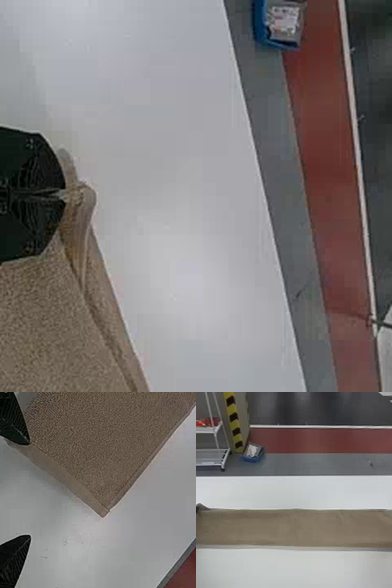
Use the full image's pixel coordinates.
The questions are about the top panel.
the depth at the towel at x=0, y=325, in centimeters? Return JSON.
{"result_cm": 21.2}
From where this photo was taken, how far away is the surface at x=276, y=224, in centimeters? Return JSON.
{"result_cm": 200.1}
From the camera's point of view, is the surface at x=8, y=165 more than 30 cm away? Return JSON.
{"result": false}
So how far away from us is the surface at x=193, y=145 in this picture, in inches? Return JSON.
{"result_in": 12.8}
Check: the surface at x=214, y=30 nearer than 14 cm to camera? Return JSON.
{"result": false}
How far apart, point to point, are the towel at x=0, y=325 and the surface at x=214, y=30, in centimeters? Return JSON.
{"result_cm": 29.9}
